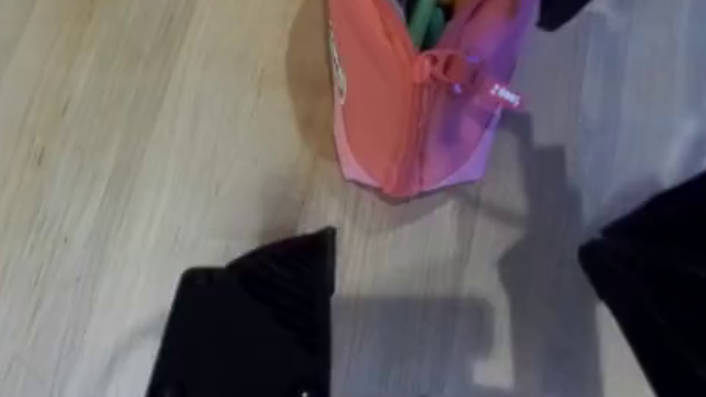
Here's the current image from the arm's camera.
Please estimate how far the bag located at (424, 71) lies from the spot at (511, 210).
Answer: 112 mm
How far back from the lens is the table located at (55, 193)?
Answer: 291 mm
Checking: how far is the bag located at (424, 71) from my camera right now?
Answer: 220 mm
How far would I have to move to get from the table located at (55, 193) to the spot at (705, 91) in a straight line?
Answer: 367 mm
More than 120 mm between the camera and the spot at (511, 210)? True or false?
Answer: true
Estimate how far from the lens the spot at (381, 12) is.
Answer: 229 mm
